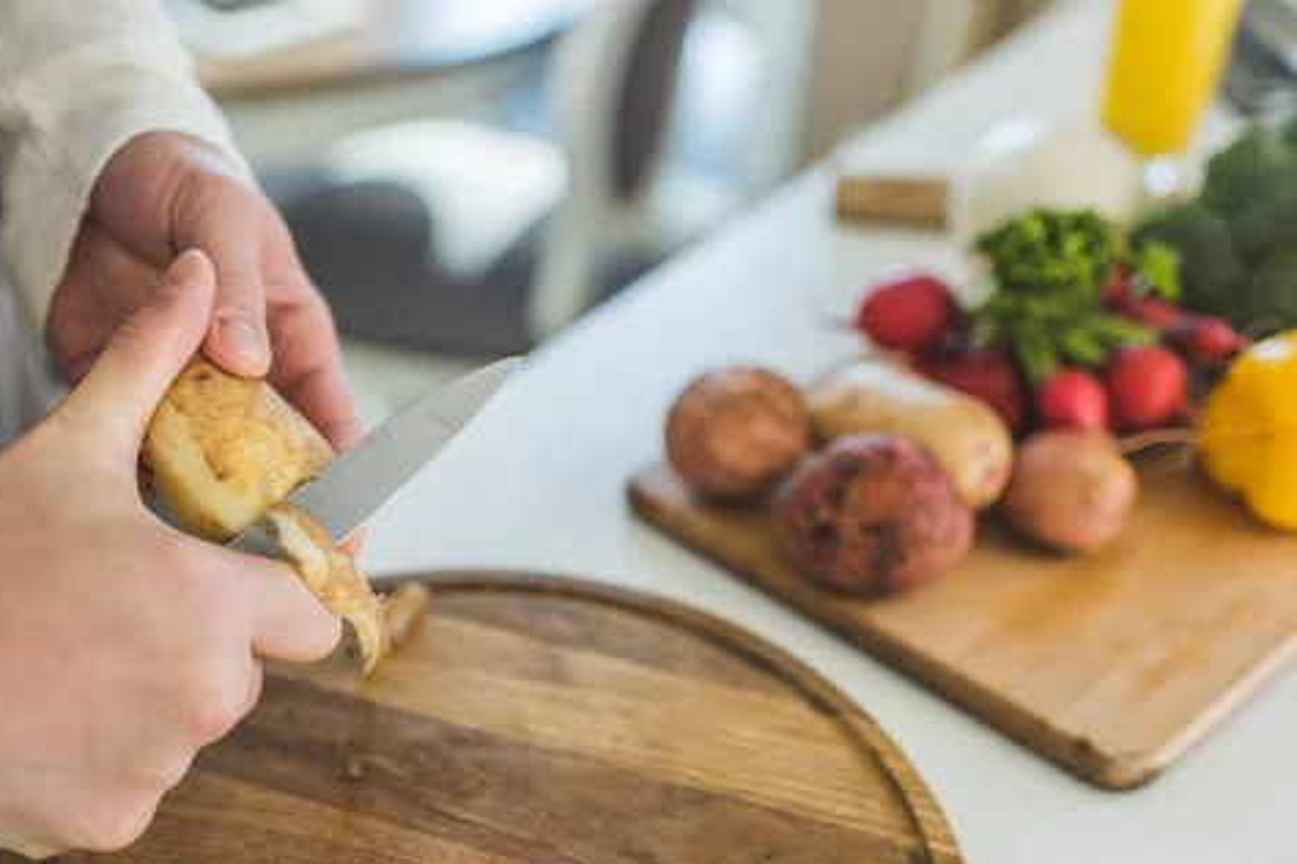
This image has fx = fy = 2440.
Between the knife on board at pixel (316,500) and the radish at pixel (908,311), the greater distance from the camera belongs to the radish.
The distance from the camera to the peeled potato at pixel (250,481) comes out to 65.6 centimetres.
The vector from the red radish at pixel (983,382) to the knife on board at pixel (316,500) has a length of 28.2 centimetres.
